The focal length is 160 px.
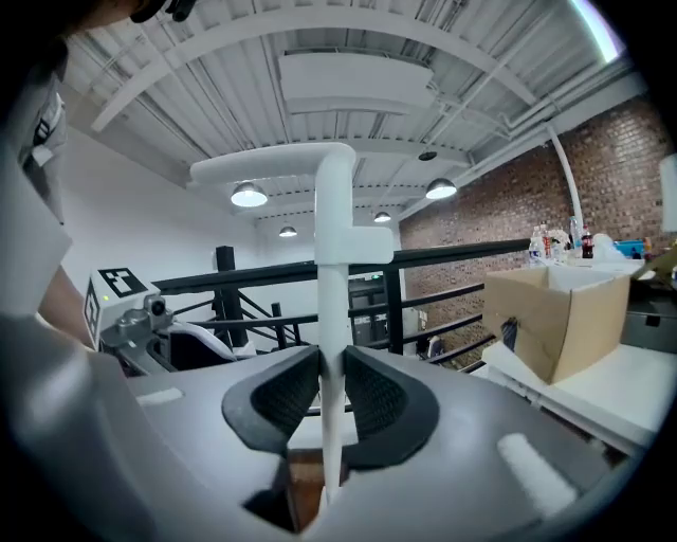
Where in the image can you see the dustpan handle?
(334, 265)

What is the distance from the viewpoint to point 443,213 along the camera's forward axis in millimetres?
3667

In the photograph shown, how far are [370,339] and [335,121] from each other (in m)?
7.201

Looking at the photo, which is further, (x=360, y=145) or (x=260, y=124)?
(x=360, y=145)

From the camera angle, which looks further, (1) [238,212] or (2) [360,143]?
(1) [238,212]

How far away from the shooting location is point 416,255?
2.133 feet

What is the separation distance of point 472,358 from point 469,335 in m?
0.594

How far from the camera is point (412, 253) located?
648mm

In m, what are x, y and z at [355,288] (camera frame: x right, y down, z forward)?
(0.913, 0.887, 6.368)

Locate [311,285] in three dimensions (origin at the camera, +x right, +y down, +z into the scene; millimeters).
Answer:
(-795, 685, 5759)

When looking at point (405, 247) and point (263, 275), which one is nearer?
point (263, 275)

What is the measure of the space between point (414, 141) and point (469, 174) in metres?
1.466

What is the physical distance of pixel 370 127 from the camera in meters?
2.015

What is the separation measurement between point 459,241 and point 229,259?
4.626 meters

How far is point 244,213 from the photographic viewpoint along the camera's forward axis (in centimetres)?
462.6

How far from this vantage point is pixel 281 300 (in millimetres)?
5664

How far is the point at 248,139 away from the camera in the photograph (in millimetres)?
1911

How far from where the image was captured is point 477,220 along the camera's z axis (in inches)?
104.80
